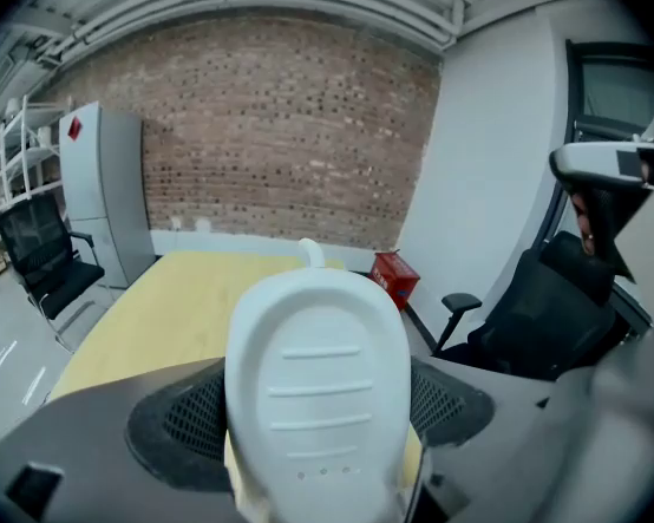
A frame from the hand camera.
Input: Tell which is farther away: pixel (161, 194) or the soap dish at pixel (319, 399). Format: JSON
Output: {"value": "pixel (161, 194)"}
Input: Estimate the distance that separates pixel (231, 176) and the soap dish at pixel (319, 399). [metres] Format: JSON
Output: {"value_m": 1.636}
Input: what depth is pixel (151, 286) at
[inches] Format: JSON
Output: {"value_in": 12.5}
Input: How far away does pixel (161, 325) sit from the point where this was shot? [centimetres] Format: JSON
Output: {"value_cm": 24.5}
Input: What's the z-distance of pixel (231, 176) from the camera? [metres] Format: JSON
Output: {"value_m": 1.285}
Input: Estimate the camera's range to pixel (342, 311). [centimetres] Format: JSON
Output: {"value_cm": 6.7}
